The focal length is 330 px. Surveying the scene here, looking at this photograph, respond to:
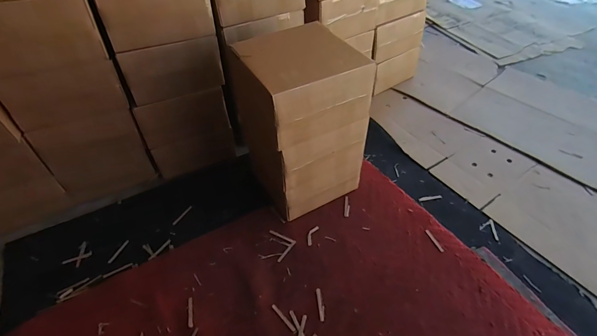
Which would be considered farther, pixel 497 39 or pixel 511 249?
pixel 497 39

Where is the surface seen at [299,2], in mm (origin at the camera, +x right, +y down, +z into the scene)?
(4, -480, 945)

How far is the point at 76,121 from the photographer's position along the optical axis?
2.763ft

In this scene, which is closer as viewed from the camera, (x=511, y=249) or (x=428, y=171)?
(x=511, y=249)

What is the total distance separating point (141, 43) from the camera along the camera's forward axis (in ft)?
2.65

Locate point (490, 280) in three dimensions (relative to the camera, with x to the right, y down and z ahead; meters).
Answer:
(0.476, 0.280, 0.808)

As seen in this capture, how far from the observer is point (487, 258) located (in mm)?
851

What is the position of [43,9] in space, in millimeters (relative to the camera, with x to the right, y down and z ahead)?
(-529, -328, 674)

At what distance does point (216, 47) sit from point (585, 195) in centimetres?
119.1

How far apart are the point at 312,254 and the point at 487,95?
1.09 m

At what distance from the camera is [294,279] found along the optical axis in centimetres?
82.4

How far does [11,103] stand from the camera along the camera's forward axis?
74.7cm

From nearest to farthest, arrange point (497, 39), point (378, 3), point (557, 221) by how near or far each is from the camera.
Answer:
point (557, 221), point (378, 3), point (497, 39)

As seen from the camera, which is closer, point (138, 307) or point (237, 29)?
point (138, 307)

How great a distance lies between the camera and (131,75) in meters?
0.83

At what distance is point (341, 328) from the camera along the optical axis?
2.450ft

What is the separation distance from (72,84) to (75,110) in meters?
0.07

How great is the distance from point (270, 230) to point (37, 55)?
0.69m

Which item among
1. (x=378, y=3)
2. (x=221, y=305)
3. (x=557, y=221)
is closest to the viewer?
(x=221, y=305)

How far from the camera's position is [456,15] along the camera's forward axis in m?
2.01

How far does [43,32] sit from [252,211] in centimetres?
66.8

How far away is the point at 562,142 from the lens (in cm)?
115.3

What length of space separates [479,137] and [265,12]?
865mm
